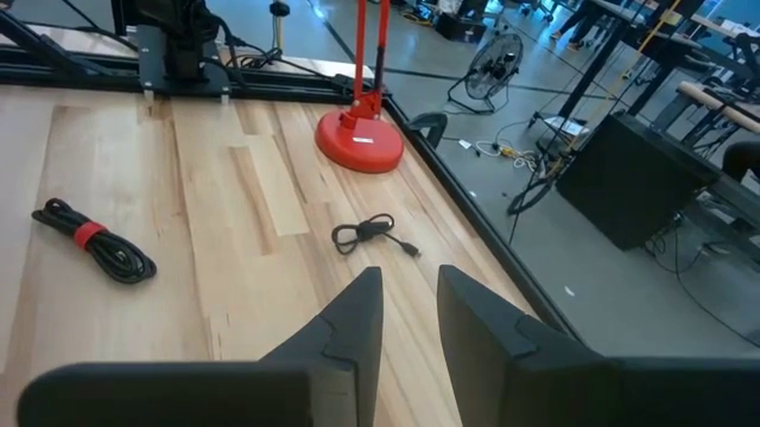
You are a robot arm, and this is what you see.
For the fingertips to be even with the red strap, the arm must advance 9.2 inches.
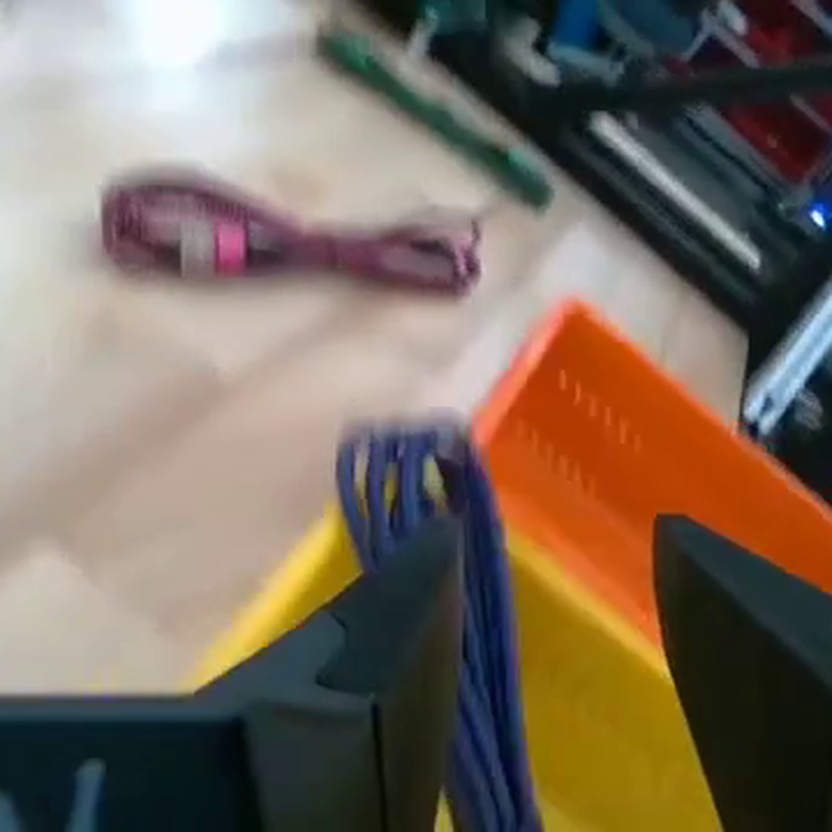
For the fingertips to be even with the yellow bin @ <615, 766>, the arm must advance 2.0 inches.
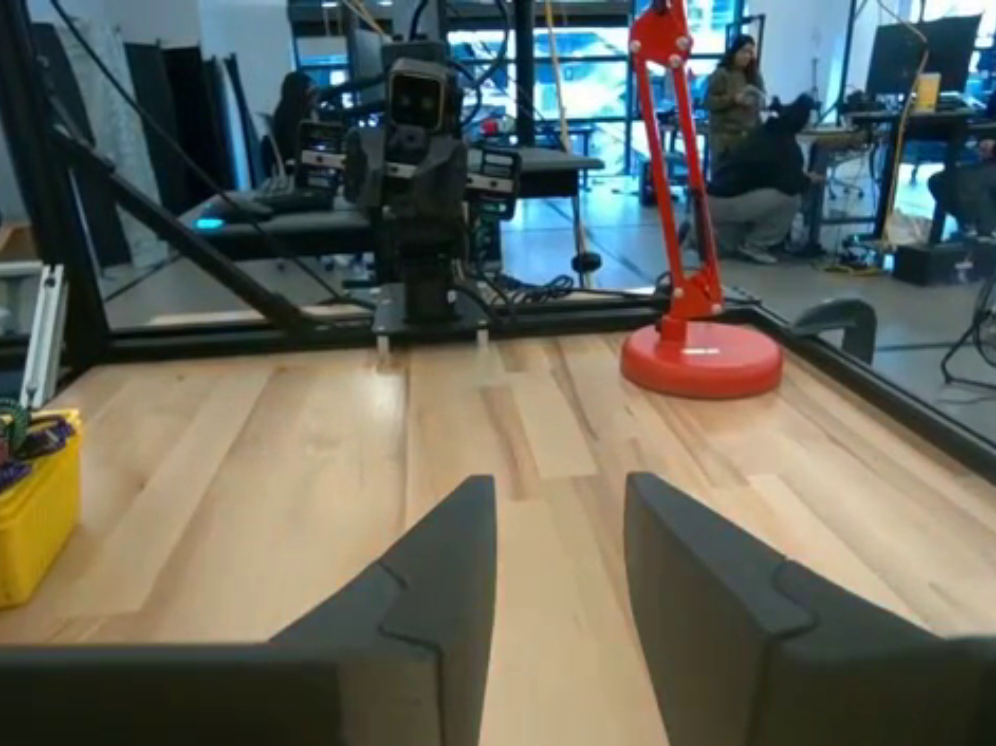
For the fingertips to be even with the yellow basket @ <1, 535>, the arm must advance 7.6 inches.
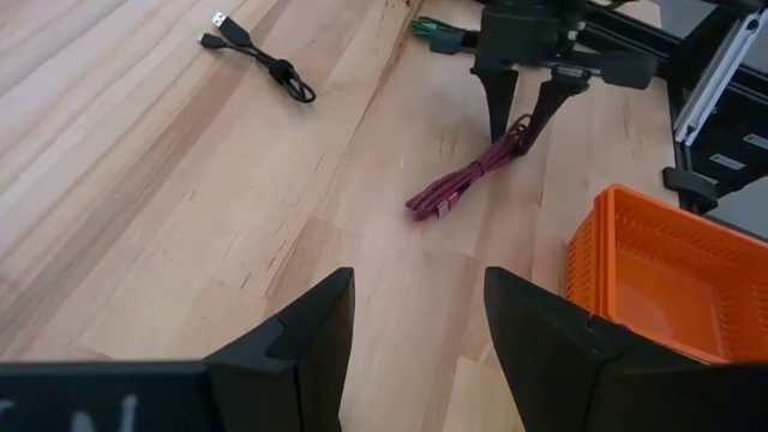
For the fingertips to be even with the orange bin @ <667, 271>, the arm must advance 7.9 inches.
